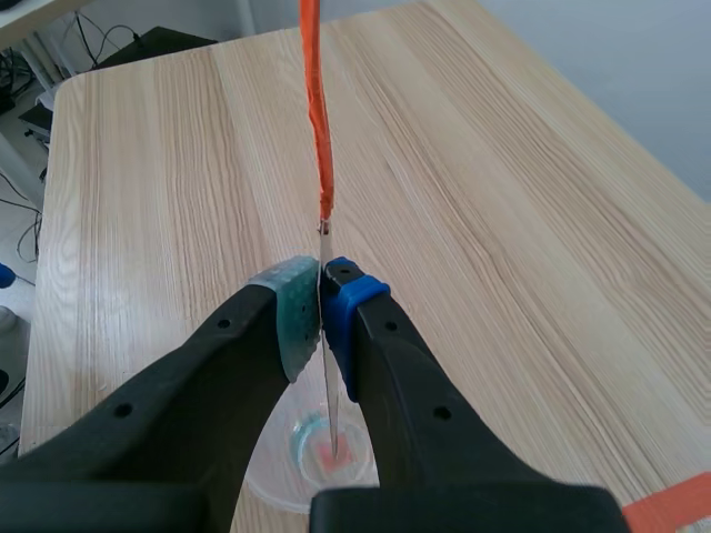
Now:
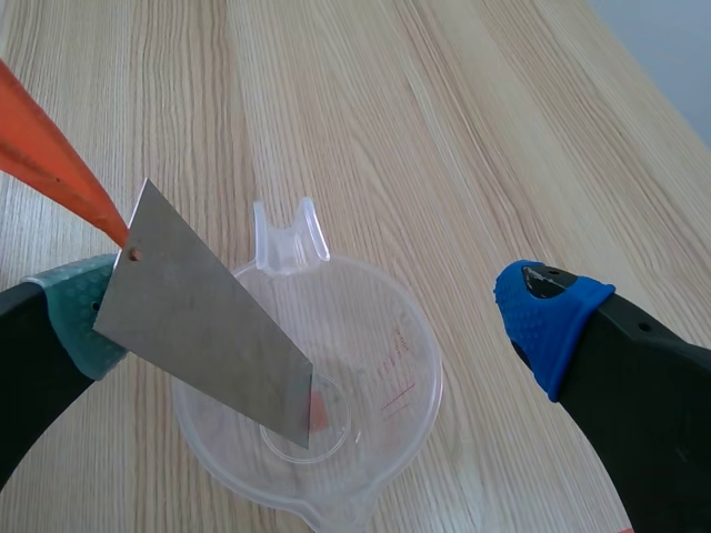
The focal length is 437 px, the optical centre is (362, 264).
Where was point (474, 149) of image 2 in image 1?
[448, 208]
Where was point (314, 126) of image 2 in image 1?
[314, 215]
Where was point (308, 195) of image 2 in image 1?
hidden
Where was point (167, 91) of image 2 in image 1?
[197, 210]
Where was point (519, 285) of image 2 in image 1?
on the gripper
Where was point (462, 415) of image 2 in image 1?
hidden
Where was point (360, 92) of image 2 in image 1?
[347, 179]
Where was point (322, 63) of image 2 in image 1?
[314, 161]
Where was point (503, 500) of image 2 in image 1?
hidden
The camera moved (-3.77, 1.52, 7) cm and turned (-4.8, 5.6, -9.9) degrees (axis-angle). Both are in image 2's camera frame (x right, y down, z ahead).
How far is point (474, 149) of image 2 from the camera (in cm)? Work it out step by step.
In image 1: (448, 208)
Lens distortion: small
With the camera's turn undone = (448, 208) rotated by (4.8, -5.6, 9.9) degrees = (417, 184)
Parallax in x = 417 - 474 = -57 px
Pixels from centre = 417 - 362 = 55 px
Depth = (focal length * move right - pixels from centre * move ahead) / parallax = (437 * (-3.77) - 55 * 7) / (-57) = (-1647.49 - 385) / (-57) = -2032.49 / (-57) = 35.7 cm
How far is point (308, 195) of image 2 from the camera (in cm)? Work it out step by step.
In image 1: hidden, so can't triangulate
Depth: about 30.5 cm
